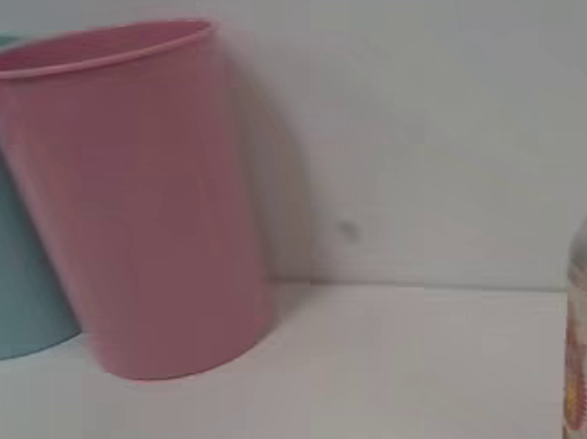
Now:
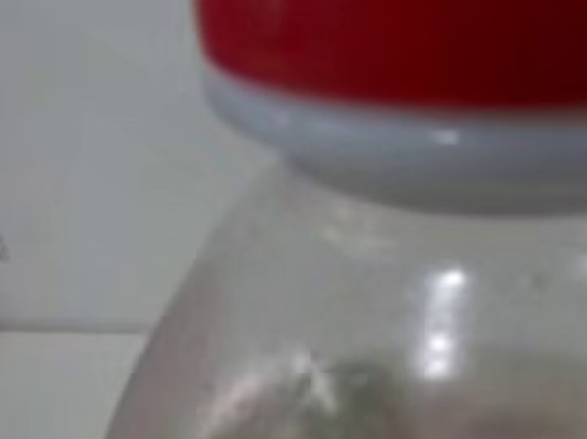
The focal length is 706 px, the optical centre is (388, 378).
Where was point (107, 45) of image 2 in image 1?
[437, 125]
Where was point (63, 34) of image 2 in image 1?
[414, 120]
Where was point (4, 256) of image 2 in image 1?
[352, 239]
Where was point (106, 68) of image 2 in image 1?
[434, 137]
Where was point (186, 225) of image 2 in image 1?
[462, 222]
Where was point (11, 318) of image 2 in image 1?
[347, 277]
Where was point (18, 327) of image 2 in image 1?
[349, 282]
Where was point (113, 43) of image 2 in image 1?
[440, 124]
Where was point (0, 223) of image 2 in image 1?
[355, 220]
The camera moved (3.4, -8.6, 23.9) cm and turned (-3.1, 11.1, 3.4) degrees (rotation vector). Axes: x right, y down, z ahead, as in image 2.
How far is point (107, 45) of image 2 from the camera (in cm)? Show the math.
Same point in image 1: (437, 125)
Lens distortion: small
With the camera's turn undone = (437, 125) rotated by (3.1, -11.1, -3.4) degrees = (283, 80)
Disparity in x = 283 - 107 = 176 px
Pixels from centre = 283 - 388 = -105 px
Depth = (focal length · move right - pixels from centre · move ahead) / disparity = (706 · 3.4 - (-105) · 23.9) / 176 = (2400.4 - (-2509.5)) / 176 = 4909.9 / 176 = 27.9 cm
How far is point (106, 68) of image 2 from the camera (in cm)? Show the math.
Same point in image 1: (434, 137)
Lens distortion: small
With the camera's turn undone = (434, 137) rotated by (3.1, -11.1, -3.4) degrees = (280, 93)
Disparity in x = 280 - 106 = 174 px
Pixels from centre = 280 - 388 = -108 px
Depth = (focal length · move right - pixels from centre · move ahead) / disparity = (706 · 3.4 - (-108) · 23.9) / 174 = (2400.4 - (-2581.2)) / 174 = 4981.6 / 174 = 28.6 cm
